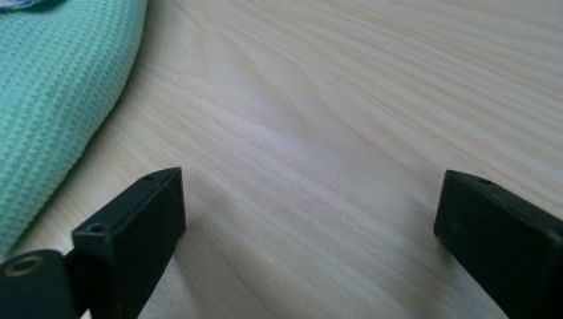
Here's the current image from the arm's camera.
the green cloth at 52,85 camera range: 91 millimetres
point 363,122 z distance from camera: 121 millimetres
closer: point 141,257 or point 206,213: point 141,257
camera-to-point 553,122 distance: 120 millimetres
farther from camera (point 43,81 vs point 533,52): point 533,52
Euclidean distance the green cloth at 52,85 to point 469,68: 168 millimetres
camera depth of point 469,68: 135 millimetres
